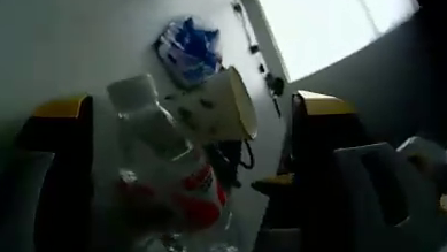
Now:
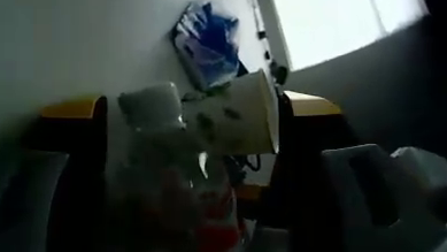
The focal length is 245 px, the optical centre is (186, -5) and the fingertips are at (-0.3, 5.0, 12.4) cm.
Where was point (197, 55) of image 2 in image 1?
[180, 63]
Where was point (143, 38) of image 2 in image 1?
[128, 50]
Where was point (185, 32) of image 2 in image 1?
[168, 43]
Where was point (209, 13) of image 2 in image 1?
[191, 27]
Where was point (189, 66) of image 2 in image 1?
[172, 72]
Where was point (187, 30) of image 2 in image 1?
[170, 41]
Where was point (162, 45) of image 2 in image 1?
[147, 55]
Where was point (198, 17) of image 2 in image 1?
[179, 30]
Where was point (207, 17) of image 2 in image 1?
[189, 31]
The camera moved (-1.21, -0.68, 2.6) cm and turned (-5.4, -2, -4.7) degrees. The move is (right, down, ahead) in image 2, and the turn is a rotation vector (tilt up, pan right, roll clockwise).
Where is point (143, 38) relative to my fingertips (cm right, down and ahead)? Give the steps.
Match in image 1: (128, 50)
Lens distortion: too large to triangulate
Depth by eye ≈ 21.7 cm
Right of the camera = (x − centre x) × depth / focal length = (143 − 186) × 21.7 / 245 = -3.8 cm
Down from the camera = (y − centre y) × depth / focal length = (38 − (-5)) × 21.7 / 245 = 3.8 cm
From the fingertips = (right, down, depth) − fingertips = (-3.8, 3.8, 21.7) − (-0.3, 5.0, 12.4) = (-3.5, -1.2, 9.3) cm
Would the fingertips close on that exact spot? no
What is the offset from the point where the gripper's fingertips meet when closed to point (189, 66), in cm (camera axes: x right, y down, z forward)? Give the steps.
Match in image 1: (172, 72)
Lens distortion: too large to triangulate
Depth by eye ≈ 27.2 cm
Right of the camera = (x − centre x) × depth / focal length = (189 − 186) × 27.2 / 245 = 0.3 cm
Down from the camera = (y − centre y) × depth / focal length = (66 − (-5)) × 27.2 / 245 = 7.9 cm
From the fingertips = (right, down, depth) − fingertips = (0.3, 7.9, 27.2) − (-0.3, 5.0, 12.4) = (0.6, 2.9, 14.8) cm
Would the fingertips close on that exact spot? no
